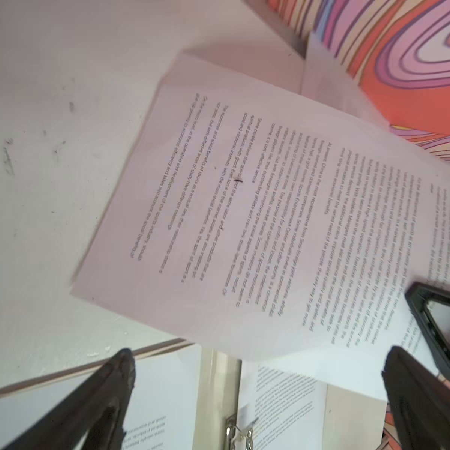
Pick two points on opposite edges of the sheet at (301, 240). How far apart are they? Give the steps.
True size ≈ 25.0 cm
Edges: (124, 170), (409, 283)
Apparent size = sqrt((409 - 124)^2 + (283 - 170)^2) = 307 px
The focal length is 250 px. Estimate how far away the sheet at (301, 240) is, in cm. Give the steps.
Distance = focal length * true size / apparent size = 250 * 25.0 / 307 = 20.4 cm
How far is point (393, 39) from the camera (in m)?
0.34
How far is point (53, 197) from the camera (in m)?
0.18
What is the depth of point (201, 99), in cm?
23.6
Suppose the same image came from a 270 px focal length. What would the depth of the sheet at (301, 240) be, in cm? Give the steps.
Distance = focal length * true size / apparent size = 270 * 25.0 / 307 = 22.0 cm
